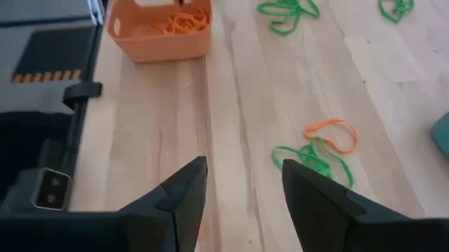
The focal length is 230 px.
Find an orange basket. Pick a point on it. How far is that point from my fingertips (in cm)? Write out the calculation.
Where the fingertips would meet: pixel (247, 165), depth ≈ 10.9 cm
Orange basket: pixel (149, 45), depth ≈ 33.0 cm
Forward = object depth − fingertip depth = 33.0 − 10.9 = 22.1 cm
Right of the fingertips ≈ -12.1 cm
Down from the fingertips ≈ -13.7 cm
Straight-line distance = √(forward² + right² + down²) = √(22.1² + (-12.1)² + (-13.7)²) = 28.7 cm
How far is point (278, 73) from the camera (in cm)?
35.3
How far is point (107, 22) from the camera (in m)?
0.333
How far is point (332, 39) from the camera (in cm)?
38.0
